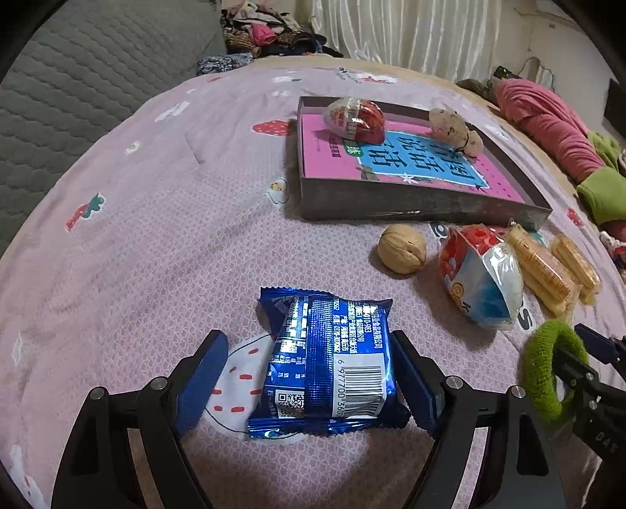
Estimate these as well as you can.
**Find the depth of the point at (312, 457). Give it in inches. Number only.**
3.3

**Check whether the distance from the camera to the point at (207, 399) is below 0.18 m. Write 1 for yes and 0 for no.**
1

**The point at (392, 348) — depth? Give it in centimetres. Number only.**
10.4

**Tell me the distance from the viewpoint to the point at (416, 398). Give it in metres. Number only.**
0.076

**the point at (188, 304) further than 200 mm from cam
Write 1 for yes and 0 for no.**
0

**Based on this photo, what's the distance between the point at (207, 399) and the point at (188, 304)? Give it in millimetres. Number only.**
60

